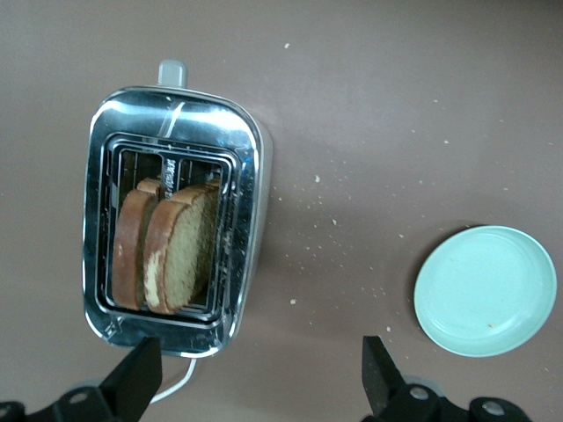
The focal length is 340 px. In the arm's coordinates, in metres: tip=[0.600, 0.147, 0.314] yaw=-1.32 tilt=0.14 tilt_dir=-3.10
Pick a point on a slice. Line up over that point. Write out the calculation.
Slice: pixel (180, 232)
Where the gripper would land: (283, 208)
Error right in the image ~ -0.076 m
Error up in the image ~ 0.023 m, after correcting for the viewing angle (in raw pixels, the point is below the landing spot)
Image right, in the arm's axes = (cos(yaw), sin(yaw)) = (cos(-1.32), sin(-1.32)) = (0.248, -0.969)
Image up, in the arm's axes = (-sin(yaw), cos(yaw)) = (0.969, 0.248)
Move = error right * image right + error up * image up = -0.076 * (0.248, -0.969) + 0.023 * (0.969, 0.248) = (0.003, 0.079) m
New position = tip + move = (0.600, 0.147) + (0.003, 0.079) = (0.603, 0.226) m
Distance to move = sqrt(0.003**2 + 0.079**2) = 0.079 m
Lined up already (within 0.02 m)? 0.079 >= 0.02, so no
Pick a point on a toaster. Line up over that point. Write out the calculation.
Toaster: pixel (172, 134)
Where the gripper would land: (283, 208)
Error right in the image ~ -0.085 m
Error up in the image ~ 0.101 m
Image right, in the arm's axes = (cos(yaw), sin(yaw)) = (cos(-1.32), sin(-1.32)) = (0.248, -0.969)
Image up, in the arm's axes = (-sin(yaw), cos(yaw)) = (0.969, 0.248)
Move = error right * image right + error up * image up = -0.085 * (0.248, -0.969) + 0.101 * (0.969, 0.248) = (0.077, 0.107) m
New position = tip + move = (0.600, 0.147) + (0.077, 0.107) = (0.677, 0.254) m
Distance to move = sqrt(0.077**2 + 0.107**2) = 0.132 m
Lined up already (within 0.02 m)? 0.132 >= 0.02, so no
